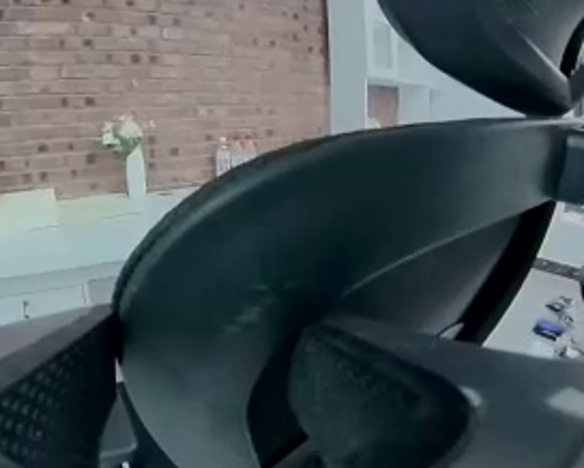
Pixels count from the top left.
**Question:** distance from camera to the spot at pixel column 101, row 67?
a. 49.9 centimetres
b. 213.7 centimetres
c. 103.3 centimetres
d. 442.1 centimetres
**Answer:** c

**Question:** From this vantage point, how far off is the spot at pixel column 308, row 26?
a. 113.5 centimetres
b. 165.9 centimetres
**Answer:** b

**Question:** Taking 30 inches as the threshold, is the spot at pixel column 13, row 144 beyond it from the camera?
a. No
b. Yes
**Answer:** b

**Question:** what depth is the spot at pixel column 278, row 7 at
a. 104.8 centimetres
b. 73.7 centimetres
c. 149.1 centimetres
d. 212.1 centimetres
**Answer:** c

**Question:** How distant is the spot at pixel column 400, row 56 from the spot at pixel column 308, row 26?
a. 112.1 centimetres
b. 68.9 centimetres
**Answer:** b

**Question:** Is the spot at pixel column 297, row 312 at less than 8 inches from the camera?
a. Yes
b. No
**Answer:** a

